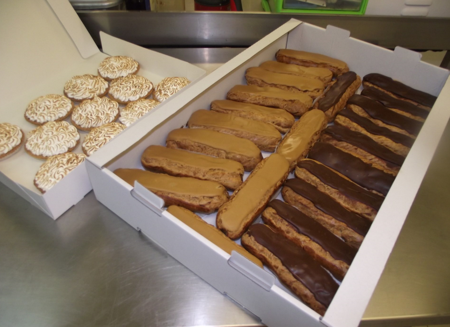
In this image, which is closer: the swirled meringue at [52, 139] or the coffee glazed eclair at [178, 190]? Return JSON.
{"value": "coffee glazed eclair"}
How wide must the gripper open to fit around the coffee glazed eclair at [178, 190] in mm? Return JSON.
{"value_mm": 32}
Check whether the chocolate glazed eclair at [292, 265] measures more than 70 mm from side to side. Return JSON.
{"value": false}
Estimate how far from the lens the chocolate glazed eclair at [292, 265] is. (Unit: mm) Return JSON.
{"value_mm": 473}
